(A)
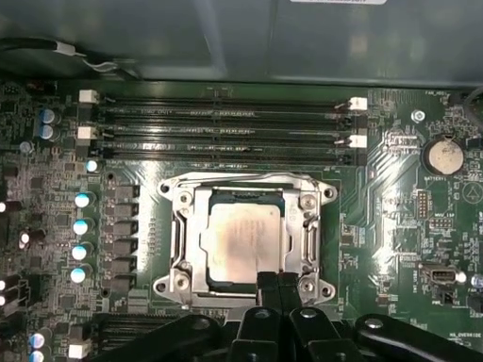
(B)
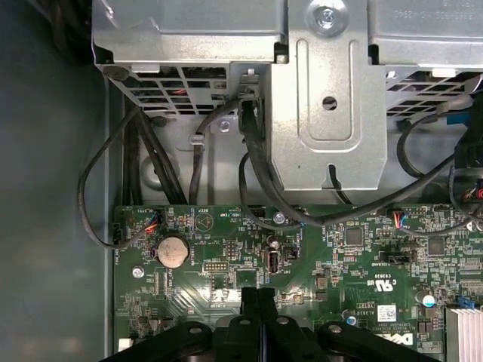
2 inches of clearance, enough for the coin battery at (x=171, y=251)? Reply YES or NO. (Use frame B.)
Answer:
YES
